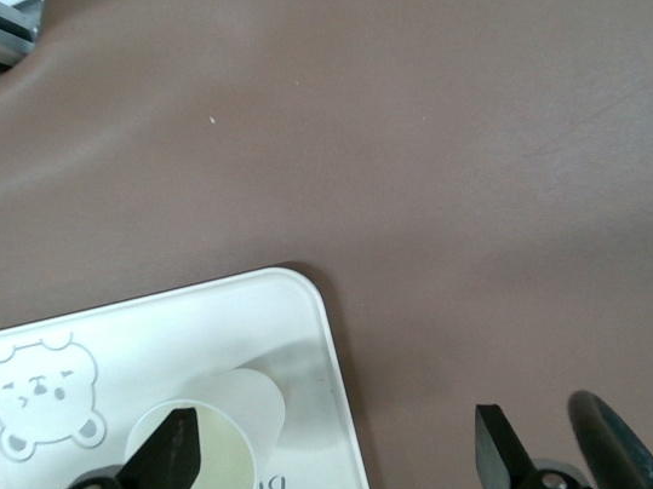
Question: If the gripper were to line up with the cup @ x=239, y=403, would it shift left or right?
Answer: Left!

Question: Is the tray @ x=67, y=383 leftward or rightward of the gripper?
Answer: Left, I think.

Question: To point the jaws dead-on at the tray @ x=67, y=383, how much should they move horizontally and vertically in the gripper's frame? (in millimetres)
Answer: Move 215 millimetres left and 68 millimetres down.

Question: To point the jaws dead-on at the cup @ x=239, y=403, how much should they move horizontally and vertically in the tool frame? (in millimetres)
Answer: Shift 62 millimetres left and 45 millimetres down.

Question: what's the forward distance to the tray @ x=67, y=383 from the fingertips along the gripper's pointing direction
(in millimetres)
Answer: About 184 millimetres.

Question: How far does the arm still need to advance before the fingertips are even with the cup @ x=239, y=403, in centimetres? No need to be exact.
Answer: 10 centimetres.

